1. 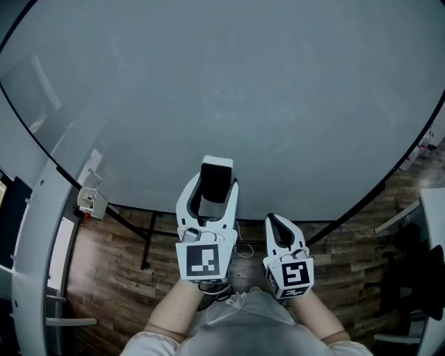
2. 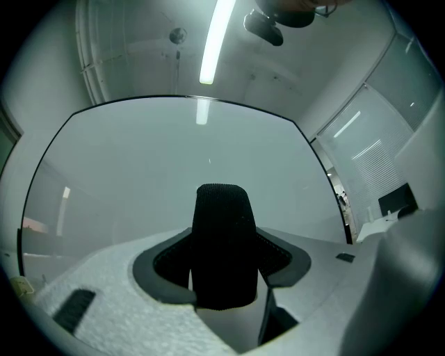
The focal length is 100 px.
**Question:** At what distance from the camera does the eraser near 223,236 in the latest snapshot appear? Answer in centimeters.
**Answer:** 9.2 cm

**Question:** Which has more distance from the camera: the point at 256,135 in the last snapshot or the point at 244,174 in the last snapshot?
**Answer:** the point at 256,135 in the last snapshot

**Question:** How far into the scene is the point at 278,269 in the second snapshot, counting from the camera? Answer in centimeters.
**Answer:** 6.1 cm

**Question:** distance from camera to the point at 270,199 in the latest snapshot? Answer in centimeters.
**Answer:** 20.2 cm

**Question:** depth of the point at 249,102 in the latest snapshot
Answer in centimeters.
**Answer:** 209.9 cm

